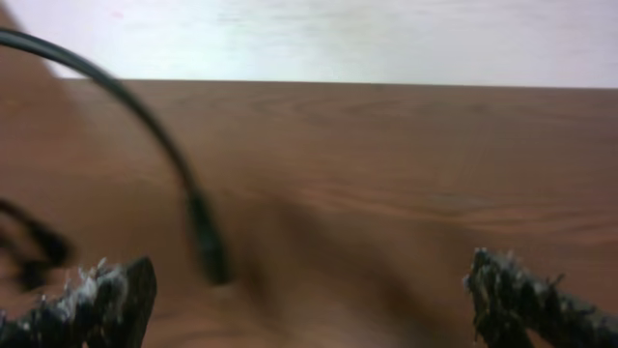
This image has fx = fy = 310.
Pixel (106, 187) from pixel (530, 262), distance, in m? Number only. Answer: 0.631
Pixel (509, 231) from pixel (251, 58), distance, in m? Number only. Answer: 0.597
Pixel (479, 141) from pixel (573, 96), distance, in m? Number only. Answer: 0.212
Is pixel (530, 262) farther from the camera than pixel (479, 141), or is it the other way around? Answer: pixel (479, 141)
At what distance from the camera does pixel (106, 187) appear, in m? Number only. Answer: 0.540
